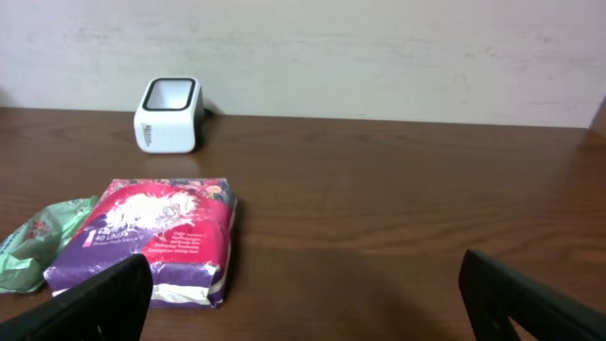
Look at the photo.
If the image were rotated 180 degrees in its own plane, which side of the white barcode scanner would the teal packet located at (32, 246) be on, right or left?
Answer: Right.
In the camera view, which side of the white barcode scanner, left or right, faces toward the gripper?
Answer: Right.
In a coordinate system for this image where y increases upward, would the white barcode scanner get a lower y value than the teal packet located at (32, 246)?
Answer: No.
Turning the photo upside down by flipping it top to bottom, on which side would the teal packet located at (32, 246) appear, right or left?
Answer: Left.
